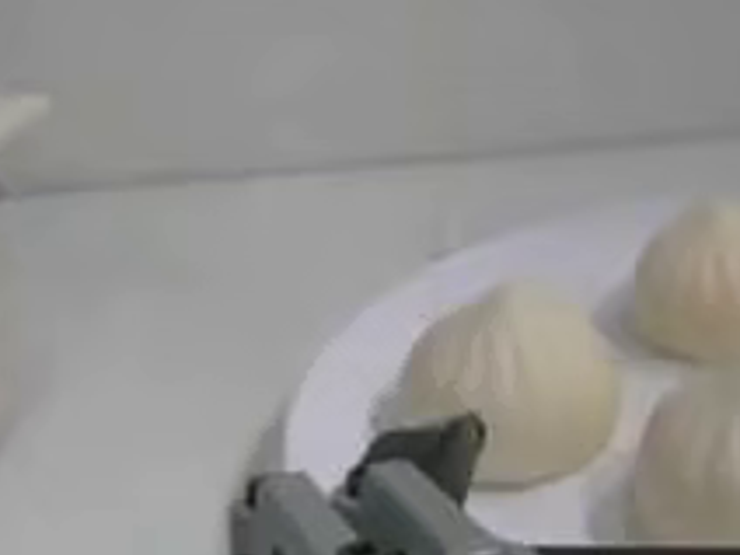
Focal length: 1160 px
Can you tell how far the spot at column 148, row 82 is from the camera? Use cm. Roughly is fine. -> Somewhere near 74 cm.
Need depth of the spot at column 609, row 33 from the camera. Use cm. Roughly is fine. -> Approximately 70 cm.
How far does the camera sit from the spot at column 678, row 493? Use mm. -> Depth: 337 mm.
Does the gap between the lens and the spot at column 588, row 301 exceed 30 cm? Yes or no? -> Yes
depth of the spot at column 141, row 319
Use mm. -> I'd estimate 562 mm.
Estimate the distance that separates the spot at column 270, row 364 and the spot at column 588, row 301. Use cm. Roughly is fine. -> Just about 13 cm.
